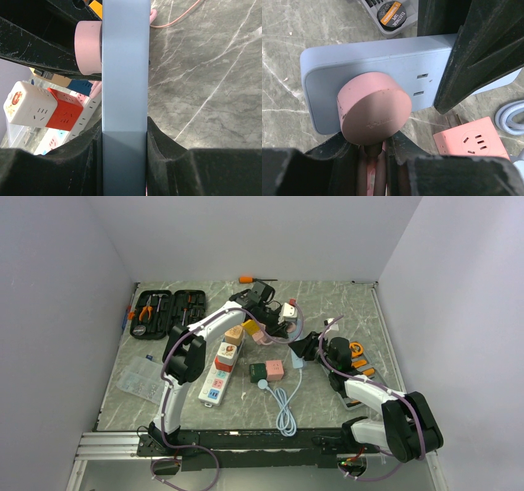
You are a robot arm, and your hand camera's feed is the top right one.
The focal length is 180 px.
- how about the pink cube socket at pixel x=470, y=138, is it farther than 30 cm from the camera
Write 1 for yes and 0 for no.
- 0
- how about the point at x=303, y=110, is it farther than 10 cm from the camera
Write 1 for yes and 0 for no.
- 1
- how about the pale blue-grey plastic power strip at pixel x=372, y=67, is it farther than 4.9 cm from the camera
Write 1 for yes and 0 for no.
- 1
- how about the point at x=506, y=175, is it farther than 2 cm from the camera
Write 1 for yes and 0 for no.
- 1
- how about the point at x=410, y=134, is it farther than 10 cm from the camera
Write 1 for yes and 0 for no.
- 1
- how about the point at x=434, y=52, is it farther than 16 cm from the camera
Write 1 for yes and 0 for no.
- 0
